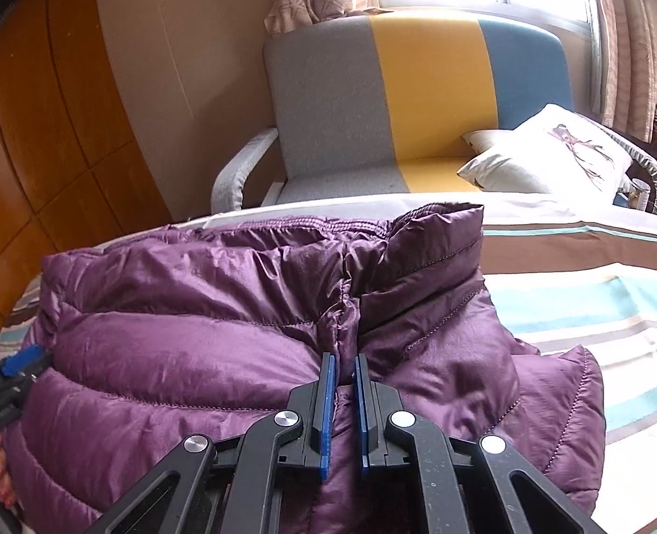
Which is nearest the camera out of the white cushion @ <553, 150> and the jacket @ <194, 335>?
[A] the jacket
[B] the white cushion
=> [A] the jacket
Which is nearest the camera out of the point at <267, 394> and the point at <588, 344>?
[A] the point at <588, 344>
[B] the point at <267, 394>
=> [B] the point at <267, 394>
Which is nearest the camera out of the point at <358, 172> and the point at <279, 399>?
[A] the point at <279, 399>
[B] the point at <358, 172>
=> [A] the point at <279, 399>
